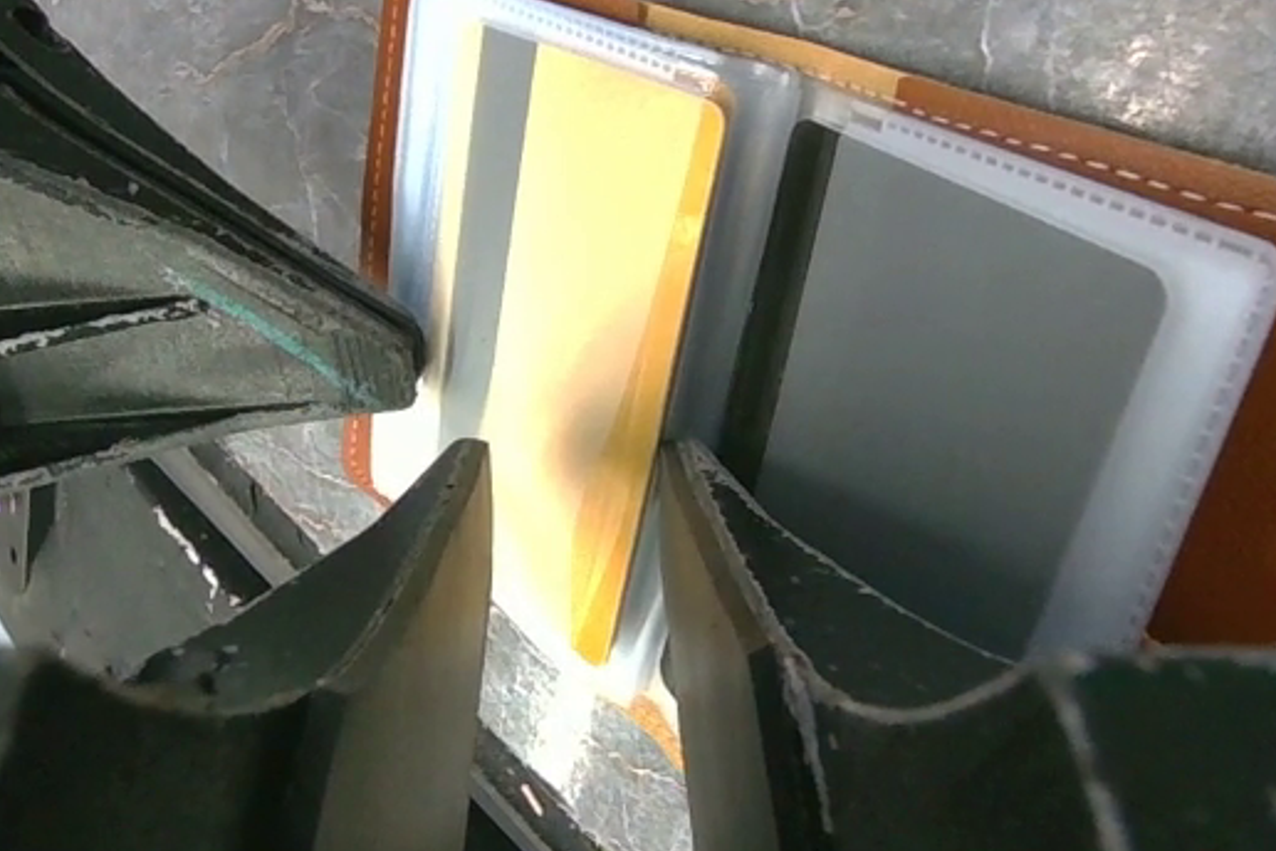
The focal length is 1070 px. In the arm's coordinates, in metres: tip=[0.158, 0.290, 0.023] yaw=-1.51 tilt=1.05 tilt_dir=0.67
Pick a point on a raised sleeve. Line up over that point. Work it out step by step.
Raised sleeve: pixel (592, 310)
Spot straight below the gripper: (597, 456)
Error right in the picture ~ 0.001 m
Error up in the picture ~ 0.021 m
Picture right, in the arm's axes = (cos(yaw), sin(yaw)) = (cos(-1.51), sin(-1.51)) = (0.061, -0.998)
Picture up, in the arm's axes = (-sin(yaw), cos(yaw)) = (0.998, 0.061)
Move = error right * picture right + error up * picture up = 0.001 * (0.061, -0.998) + 0.021 * (0.998, 0.061) = (0.021, 0.000) m
Target = tip + move = (0.158, 0.290) + (0.021, 0.000) = (0.179, 0.290) m
Distance to move = sqrt(0.021**2 + 0.000**2) = 0.021 m
Lined up before the move (within 0.02 m)? 0.021 >= 0.02, so no
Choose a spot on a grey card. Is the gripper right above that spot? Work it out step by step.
Grey card: pixel (953, 384)
Spot straight below the gripper: (597, 456)
Error right in the picture ~ 0.052 m
Error up in the picture ~ 0.015 m
Picture right, in the arm's axes = (cos(yaw), sin(yaw)) = (cos(-1.51), sin(-1.51)) = (0.061, -0.998)
Picture up, in the arm's axes = (-sin(yaw), cos(yaw)) = (0.998, 0.061)
Move = error right * picture right + error up * picture up = 0.052 * (0.061, -0.998) + 0.015 * (0.998, 0.061) = (0.018, -0.051) m
Target = tip + move = (0.158, 0.290) + (0.018, -0.051) = (0.176, 0.239) m
Distance to move = sqrt(0.018**2 + (-0.051)**2) = 0.054 m
Lined up (within 0.02 m)? 0.054 >= 0.02, so no
